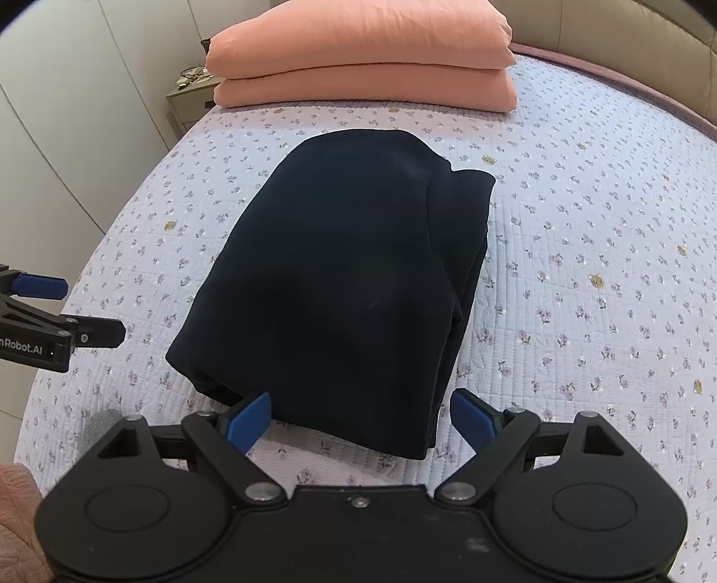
Question: Which one is less deep in the scene, the point at (x=512, y=54) or the point at (x=237, y=59)? Reply in plain English.
Answer: The point at (x=512, y=54) is closer.

Question: I need the actual distance from the point at (x=522, y=518) to the point at (x=127, y=223), not the on-screen one. Reply in plain English.
Answer: Approximately 63.5 cm.

Question: Please estimate how far the point at (x=329, y=88) lies from the point at (x=605, y=377). Reply in plain English.
Answer: ~66.5 cm

Question: From the camera, how far is the point at (x=329, y=88)? Reply in plain English.
Answer: It's roughly 55.0 cm from the lens.

Question: Give me the direct distance from the point at (x=237, y=59) to the point at (x=512, y=54). Reply in plain English.
Answer: It's about 55.0 cm.

Question: 80 cm: is the point at (x=328, y=64) farther than that from the camera? (Y/N)
Answer: N

